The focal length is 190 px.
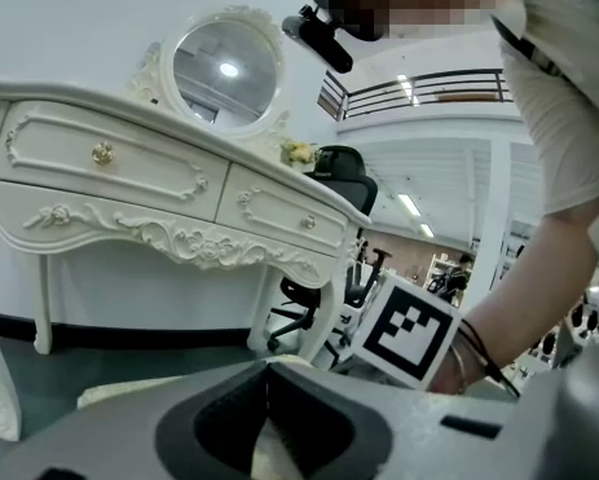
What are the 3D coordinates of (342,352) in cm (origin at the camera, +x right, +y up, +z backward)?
(30.9, -75.3, -119.3)

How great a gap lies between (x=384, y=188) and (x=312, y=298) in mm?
4294

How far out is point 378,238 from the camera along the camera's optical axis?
6564 mm

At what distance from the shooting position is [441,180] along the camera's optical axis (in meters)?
3.384

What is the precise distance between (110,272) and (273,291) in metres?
0.687

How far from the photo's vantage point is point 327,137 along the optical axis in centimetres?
328.6

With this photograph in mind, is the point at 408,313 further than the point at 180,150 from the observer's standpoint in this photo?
No

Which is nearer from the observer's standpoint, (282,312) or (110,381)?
(110,381)

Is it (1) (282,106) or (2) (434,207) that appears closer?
(1) (282,106)

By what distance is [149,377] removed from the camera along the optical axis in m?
0.475

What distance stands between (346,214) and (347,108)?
3912mm

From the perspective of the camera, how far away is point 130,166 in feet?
0.708

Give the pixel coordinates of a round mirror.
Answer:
(228, 67)

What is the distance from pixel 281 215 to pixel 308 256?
0.425 feet

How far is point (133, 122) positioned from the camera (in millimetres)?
203

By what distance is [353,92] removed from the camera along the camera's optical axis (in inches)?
131.19

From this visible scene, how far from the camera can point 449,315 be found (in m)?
0.115

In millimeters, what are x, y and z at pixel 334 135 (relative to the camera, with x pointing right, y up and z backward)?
(642, 1851, -3314)
